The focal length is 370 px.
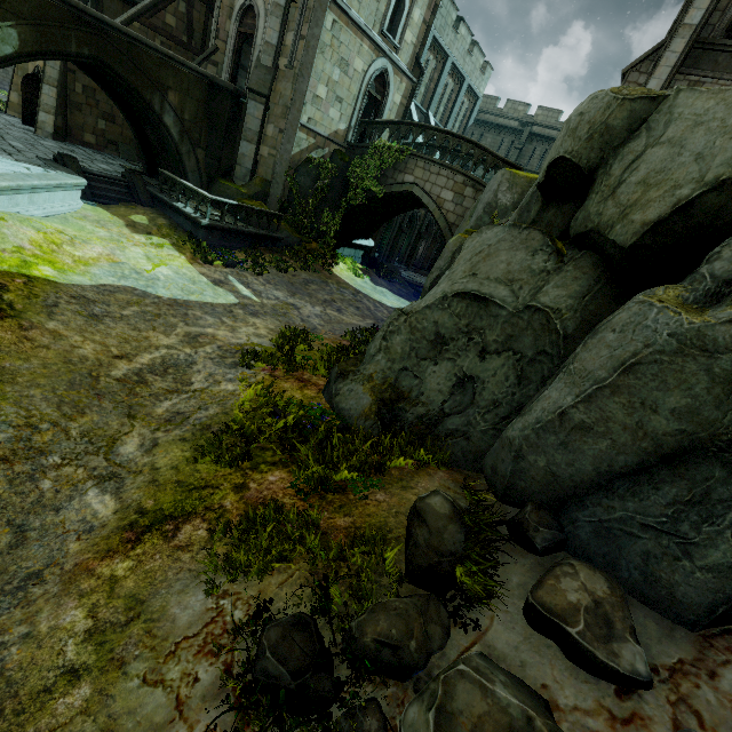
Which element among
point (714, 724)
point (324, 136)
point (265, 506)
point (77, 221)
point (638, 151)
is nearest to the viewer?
point (714, 724)

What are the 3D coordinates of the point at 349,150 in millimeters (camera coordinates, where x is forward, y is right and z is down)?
(19141, -867, -11275)

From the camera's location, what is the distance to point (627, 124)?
195 inches

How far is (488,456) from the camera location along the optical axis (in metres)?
4.50

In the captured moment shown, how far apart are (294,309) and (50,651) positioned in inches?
434

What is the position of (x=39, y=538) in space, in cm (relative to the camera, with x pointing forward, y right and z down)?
(424, -378, 200)

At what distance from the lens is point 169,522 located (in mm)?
4492

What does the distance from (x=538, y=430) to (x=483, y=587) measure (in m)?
1.57

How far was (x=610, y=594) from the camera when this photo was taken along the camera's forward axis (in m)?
3.12

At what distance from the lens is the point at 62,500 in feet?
15.3

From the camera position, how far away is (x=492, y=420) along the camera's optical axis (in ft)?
18.2

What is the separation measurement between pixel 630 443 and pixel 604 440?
0.21 metres

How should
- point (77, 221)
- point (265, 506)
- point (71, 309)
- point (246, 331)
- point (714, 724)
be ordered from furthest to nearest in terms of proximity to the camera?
point (77, 221) → point (246, 331) → point (71, 309) → point (265, 506) → point (714, 724)

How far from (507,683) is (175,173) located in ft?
69.1

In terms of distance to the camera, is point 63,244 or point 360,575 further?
point 63,244

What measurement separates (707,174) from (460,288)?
11.1 ft

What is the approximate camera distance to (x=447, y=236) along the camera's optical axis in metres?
16.7

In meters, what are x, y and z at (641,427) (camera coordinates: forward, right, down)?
(3.32, 2.50, 0.56)

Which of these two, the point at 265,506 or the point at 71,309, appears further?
the point at 71,309

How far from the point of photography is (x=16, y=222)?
9508 millimetres

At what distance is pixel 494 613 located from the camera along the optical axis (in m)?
3.22

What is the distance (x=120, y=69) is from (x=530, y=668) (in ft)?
62.4

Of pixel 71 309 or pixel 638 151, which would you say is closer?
pixel 638 151
